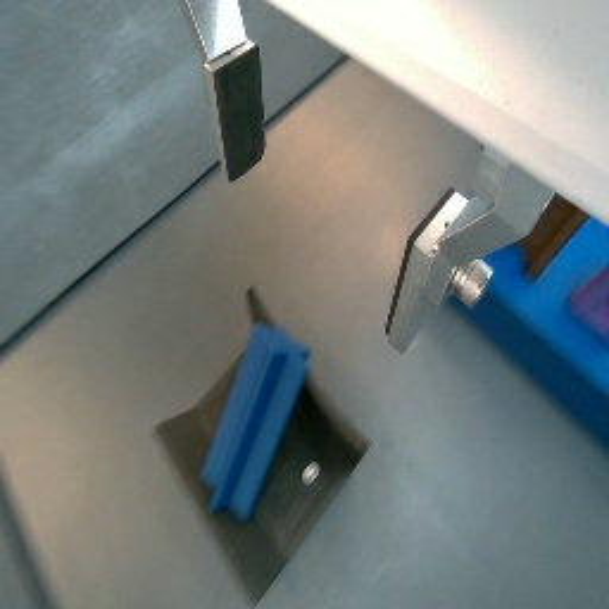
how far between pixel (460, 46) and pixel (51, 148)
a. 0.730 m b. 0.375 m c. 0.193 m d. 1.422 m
b
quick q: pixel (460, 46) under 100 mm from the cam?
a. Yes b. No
a
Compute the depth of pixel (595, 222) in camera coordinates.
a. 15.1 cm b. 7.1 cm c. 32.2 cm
c
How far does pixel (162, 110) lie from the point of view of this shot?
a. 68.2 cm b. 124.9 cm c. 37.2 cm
c
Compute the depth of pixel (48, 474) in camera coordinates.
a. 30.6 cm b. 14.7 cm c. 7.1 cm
a
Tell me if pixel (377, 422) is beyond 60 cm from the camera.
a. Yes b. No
b
